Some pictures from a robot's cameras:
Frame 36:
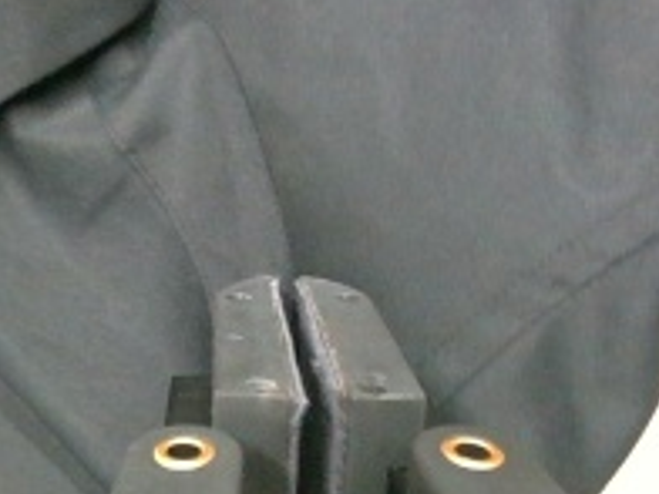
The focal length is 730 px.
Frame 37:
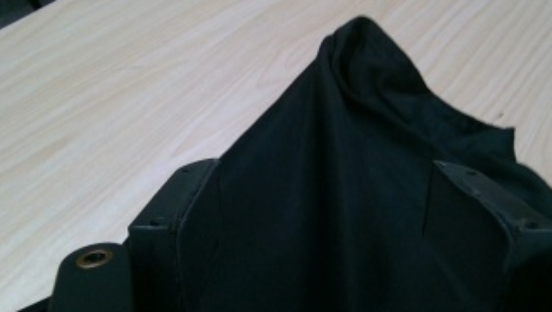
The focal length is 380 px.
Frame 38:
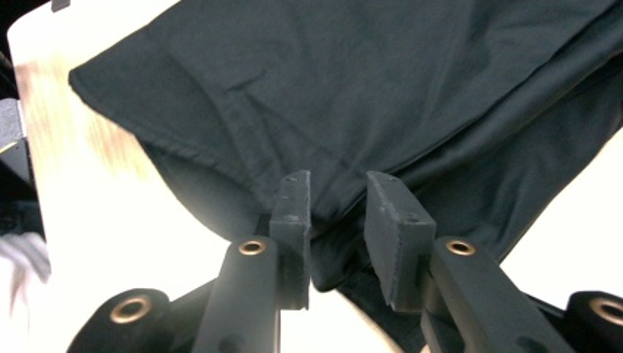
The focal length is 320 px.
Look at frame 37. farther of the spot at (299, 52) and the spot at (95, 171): The spot at (299, 52).
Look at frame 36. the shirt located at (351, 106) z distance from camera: 0.19m.
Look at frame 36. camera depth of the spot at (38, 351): 0.15m.
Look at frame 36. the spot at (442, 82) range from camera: 0.19m.
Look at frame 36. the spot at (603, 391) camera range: 0.15m.
